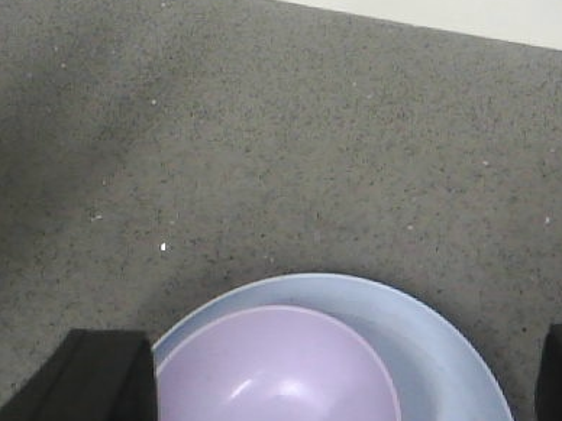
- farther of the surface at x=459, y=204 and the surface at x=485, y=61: The surface at x=485, y=61
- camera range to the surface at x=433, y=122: 55.1 centimeters
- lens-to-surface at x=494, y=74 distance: 57.6 centimeters
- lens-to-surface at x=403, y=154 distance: 53.5 centimeters
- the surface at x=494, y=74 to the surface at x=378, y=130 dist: 11.4 centimeters
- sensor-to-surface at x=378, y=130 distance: 55.2 centimeters
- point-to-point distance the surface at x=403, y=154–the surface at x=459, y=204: 6.1 centimeters
